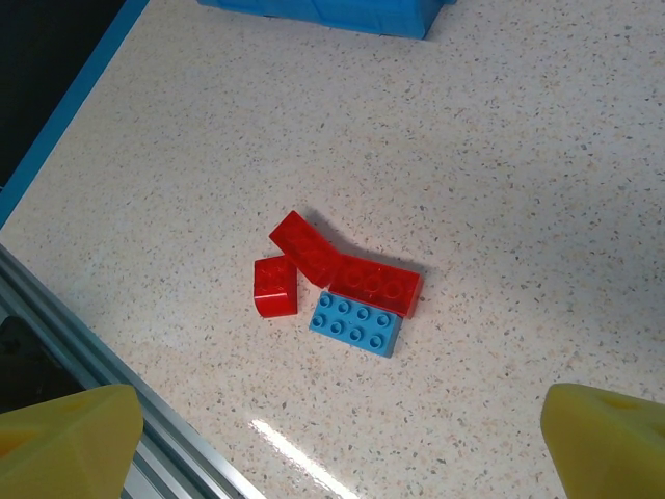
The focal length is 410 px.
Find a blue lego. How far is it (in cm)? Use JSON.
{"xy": [355, 323], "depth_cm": 30.0}
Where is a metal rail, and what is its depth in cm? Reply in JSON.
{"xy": [95, 333], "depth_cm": 42.6}
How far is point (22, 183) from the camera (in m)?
0.586
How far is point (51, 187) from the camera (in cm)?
53.9
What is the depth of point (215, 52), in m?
0.493
